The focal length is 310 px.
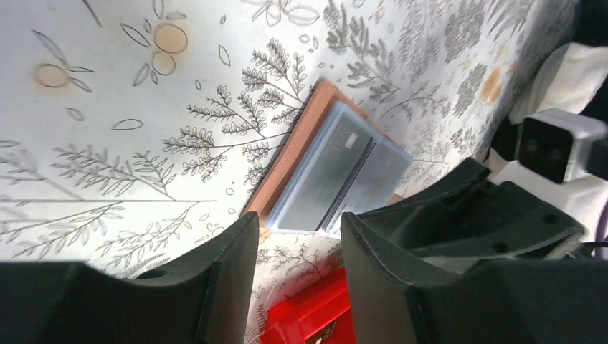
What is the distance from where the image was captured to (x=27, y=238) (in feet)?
0.400

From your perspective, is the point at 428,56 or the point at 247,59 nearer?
the point at 247,59

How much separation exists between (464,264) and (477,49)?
230 mm

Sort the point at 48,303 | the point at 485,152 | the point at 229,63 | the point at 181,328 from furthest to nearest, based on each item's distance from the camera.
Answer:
the point at 485,152 → the point at 229,63 → the point at 181,328 → the point at 48,303

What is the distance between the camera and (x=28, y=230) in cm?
12.1

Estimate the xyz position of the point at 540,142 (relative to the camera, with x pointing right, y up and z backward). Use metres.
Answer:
(0.166, 0.023, -0.216)

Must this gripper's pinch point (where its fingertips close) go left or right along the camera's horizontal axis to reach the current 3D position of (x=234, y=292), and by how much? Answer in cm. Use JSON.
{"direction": "left", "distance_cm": 1.9}

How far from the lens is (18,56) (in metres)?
0.096

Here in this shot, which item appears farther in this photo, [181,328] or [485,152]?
[485,152]

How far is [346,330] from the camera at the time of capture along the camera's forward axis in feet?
1.191

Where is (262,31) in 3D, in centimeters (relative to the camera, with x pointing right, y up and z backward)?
(-2.1, 6.8, -14.5)

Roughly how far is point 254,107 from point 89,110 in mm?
74

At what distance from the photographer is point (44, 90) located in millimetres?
104

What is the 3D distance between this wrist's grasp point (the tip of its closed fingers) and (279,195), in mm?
58

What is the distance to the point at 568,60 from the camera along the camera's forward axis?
359 millimetres

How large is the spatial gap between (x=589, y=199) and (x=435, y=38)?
15.9 cm

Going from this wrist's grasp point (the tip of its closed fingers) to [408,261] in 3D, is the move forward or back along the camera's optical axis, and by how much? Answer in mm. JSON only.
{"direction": "back", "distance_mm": 66}

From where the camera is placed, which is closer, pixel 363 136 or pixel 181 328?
pixel 181 328

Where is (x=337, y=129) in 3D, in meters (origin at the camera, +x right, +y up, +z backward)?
(0.020, 0.029, -0.197)

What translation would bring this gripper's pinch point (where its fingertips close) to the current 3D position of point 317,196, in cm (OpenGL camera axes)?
(1.1, 0.3, -7.4)

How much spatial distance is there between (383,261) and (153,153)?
111mm

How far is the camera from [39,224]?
0.122 metres

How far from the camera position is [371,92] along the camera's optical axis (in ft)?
0.739

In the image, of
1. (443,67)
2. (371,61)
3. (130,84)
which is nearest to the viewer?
(130,84)

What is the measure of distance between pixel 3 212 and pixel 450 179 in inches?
10.24

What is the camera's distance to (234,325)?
3.57 inches
